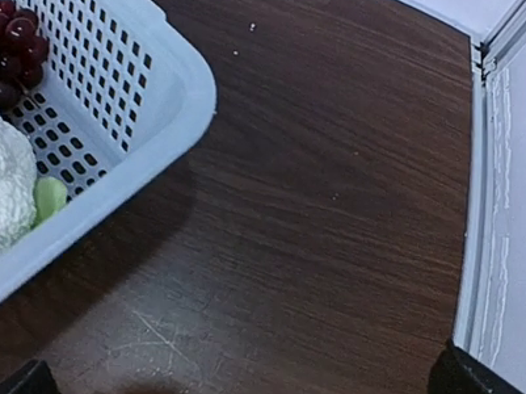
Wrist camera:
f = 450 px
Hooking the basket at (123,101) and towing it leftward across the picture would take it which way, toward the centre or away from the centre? away from the centre
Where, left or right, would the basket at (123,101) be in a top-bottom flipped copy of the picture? left
